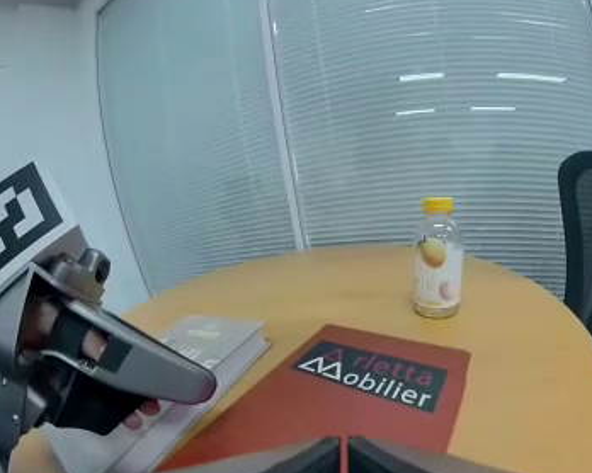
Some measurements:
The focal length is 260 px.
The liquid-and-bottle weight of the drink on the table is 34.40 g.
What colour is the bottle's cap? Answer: Yellow
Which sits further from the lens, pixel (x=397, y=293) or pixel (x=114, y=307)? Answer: pixel (x=114, y=307)
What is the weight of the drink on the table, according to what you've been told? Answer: The drink on the table weighs 34.40 g.
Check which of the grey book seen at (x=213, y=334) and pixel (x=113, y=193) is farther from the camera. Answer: pixel (x=113, y=193)
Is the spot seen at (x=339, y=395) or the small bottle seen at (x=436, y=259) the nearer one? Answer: the spot seen at (x=339, y=395)
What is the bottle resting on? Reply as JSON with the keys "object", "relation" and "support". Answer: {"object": "bottle", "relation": "on", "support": "table"}
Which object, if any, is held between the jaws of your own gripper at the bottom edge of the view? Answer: Nothing
